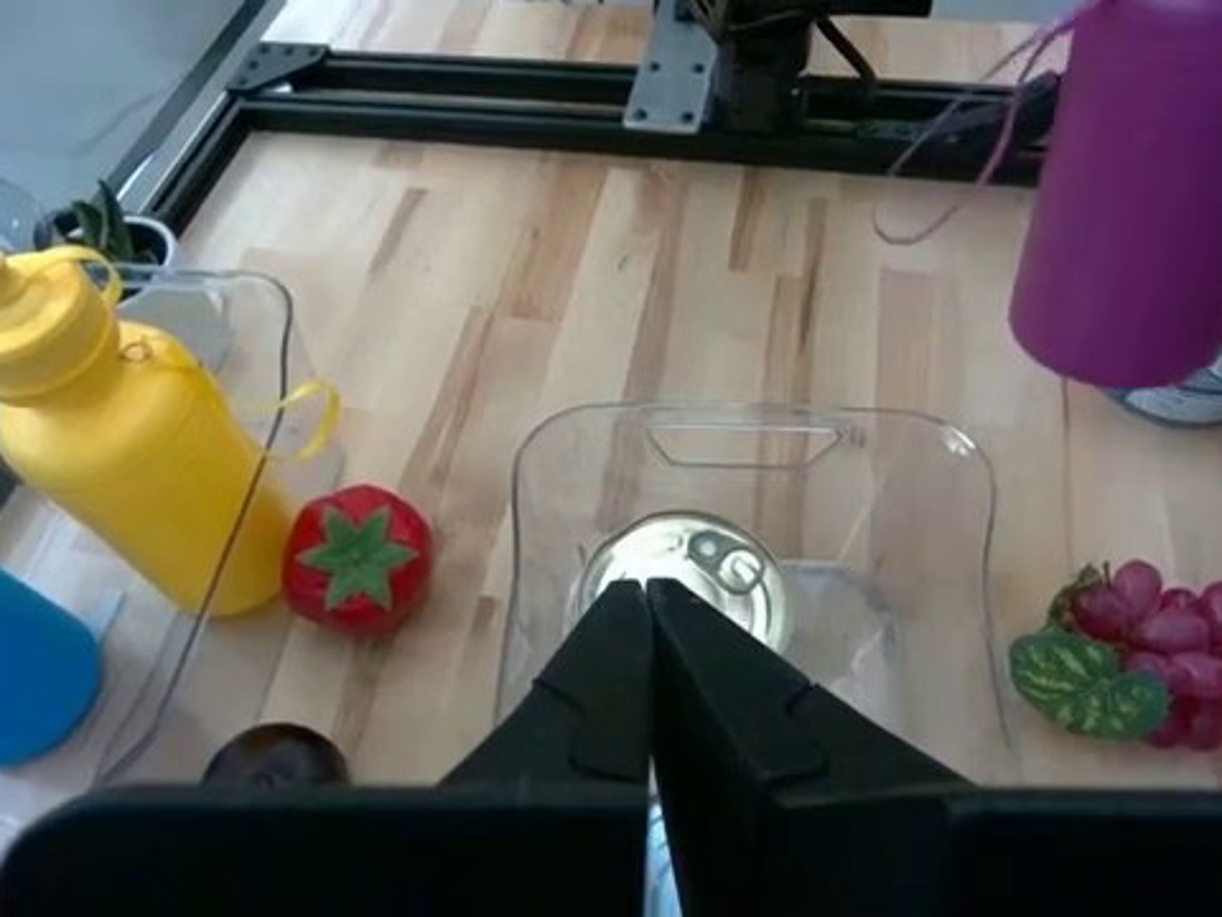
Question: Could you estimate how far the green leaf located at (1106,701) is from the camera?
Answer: I'd estimate 30.5 cm.

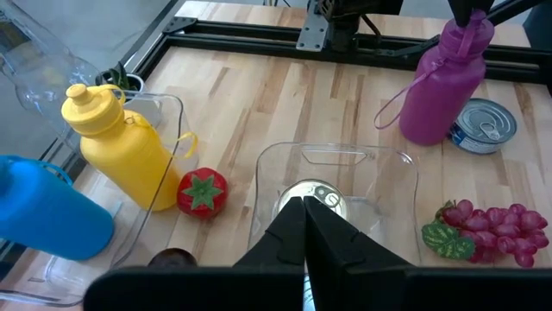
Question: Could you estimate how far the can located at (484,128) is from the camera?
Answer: I'd estimate 40.3 cm.

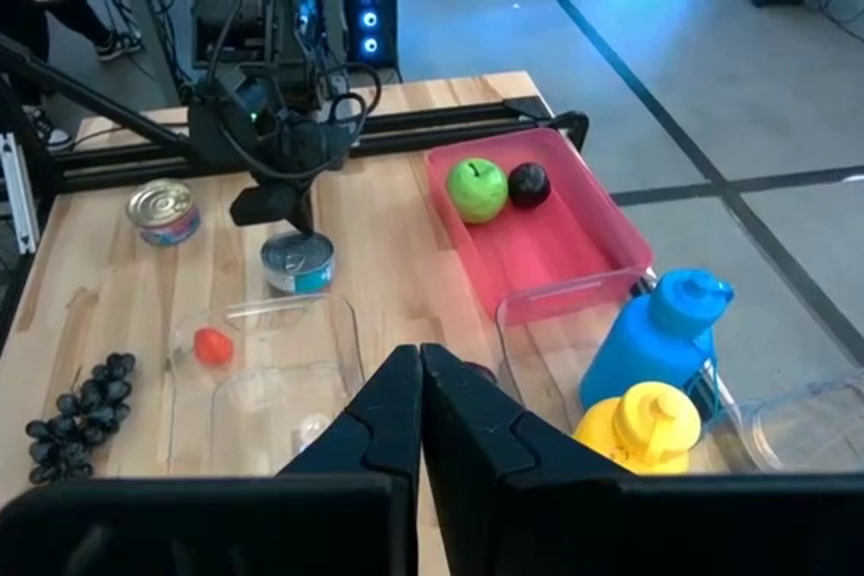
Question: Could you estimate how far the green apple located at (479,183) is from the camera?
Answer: I'd estimate 63.5 cm.

